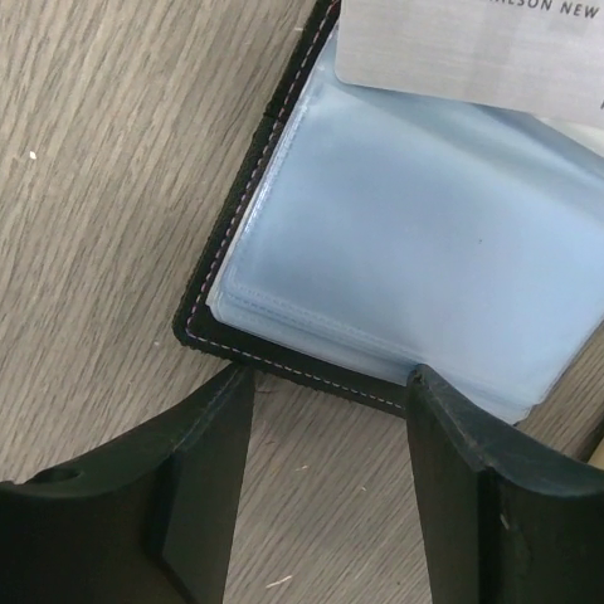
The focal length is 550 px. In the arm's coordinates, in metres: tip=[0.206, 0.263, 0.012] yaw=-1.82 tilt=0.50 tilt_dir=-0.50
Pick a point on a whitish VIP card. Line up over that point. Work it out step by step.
Whitish VIP card: pixel (588, 63)
Where the gripper would land: (324, 374)
Offset right in the picture ~ 0.052 m
Offset up in the picture ~ 0.077 m
Picture right, in the arm's axes = (cos(yaw), sin(yaw)) = (cos(-1.82), sin(-1.82)) = (-0.247, -0.969)
Picture up, in the arm's axes = (-sin(yaw), cos(yaw)) = (0.969, -0.247)
Move = offset right * picture right + offset up * picture up = 0.052 * (-0.247, -0.969) + 0.077 * (0.969, -0.247) = (0.062, -0.069) m
Goal = tip + move = (0.206, 0.263) + (0.062, -0.069) = (0.268, 0.194) m
Length of the move = sqrt(0.062**2 + (-0.069)**2) = 0.093 m
Lined up before moving (within 0.02 m)? 0.093 >= 0.02, so no
